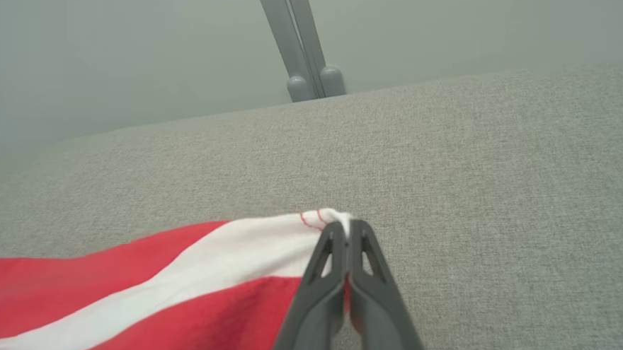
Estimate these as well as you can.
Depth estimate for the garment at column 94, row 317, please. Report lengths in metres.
0.168 m

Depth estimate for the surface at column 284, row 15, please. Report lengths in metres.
0.532 m

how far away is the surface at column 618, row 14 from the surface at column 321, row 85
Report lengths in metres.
0.445 m

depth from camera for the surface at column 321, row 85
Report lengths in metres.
0.606 m

